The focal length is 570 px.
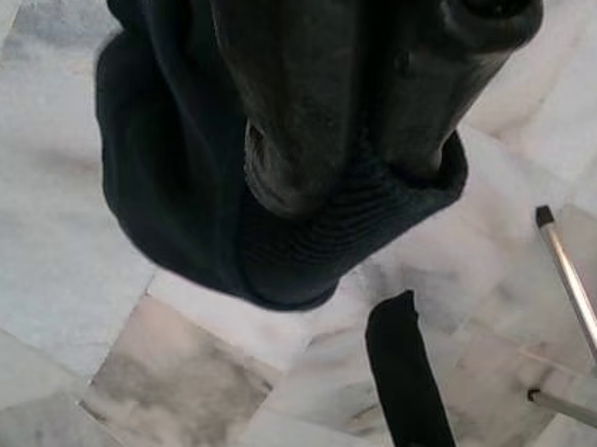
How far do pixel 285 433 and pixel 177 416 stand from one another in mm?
214

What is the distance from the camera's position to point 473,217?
0.936m

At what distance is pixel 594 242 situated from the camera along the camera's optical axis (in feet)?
3.242

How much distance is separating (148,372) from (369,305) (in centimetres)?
40.7

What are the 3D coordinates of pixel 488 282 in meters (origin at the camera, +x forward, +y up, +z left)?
(0.993, -0.104, -0.335)

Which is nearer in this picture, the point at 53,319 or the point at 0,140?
the point at 0,140

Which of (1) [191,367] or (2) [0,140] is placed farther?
(1) [191,367]

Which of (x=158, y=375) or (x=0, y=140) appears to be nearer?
(x=0, y=140)

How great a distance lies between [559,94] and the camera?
86.7 cm

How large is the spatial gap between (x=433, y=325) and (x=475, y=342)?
3.86 inches

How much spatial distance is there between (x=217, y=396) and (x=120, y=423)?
0.622ft

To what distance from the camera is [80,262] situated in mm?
917

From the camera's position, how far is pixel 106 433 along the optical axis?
108.7 centimetres

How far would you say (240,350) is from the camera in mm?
1018

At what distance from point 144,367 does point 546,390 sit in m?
0.789

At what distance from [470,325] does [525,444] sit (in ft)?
1.213

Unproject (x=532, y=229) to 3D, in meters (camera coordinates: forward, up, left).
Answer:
(0.961, -0.011, -0.400)

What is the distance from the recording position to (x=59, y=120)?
2.693ft

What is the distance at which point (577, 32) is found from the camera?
0.828 meters

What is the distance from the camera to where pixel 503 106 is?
864mm

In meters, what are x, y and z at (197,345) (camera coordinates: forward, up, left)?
(1.006, -0.212, 0.174)
